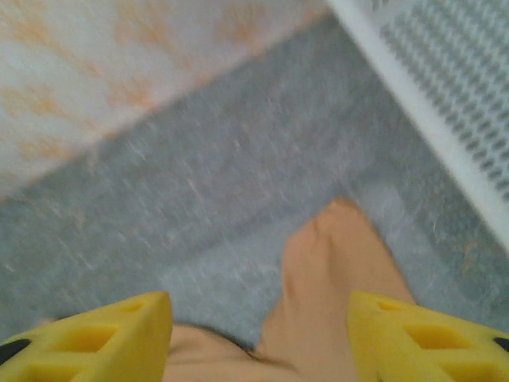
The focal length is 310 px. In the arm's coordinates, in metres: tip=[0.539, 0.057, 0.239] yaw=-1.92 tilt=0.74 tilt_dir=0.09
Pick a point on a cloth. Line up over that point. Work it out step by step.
Cloth: pixel (336, 256)
Where the gripper would land: (340, 269)
Gap right in the image ≈ -0.002 m
Gap up in the image ≈ 0.012 m
Image right, in the arm's axes = (cos(yaw), sin(yaw)) = (cos(-1.92), sin(-1.92)) = (-0.342, -0.940)
Image up, in the arm's axes = (-sin(yaw), cos(yaw)) = (0.940, -0.342)
Move = gap right × image right + gap up × image up = -0.002 × (-0.342, -0.940) + 0.012 × (0.940, -0.342) = (0.012, -0.002) m
New position = tip + move = (0.539, 0.057) + (0.012, -0.002) = (0.551, 0.055) m
Distance to move = √(0.012² + (-0.002)²) = 0.012 m
Already lined up (within 0.02 m)? 0.012 < 0.02, so yes
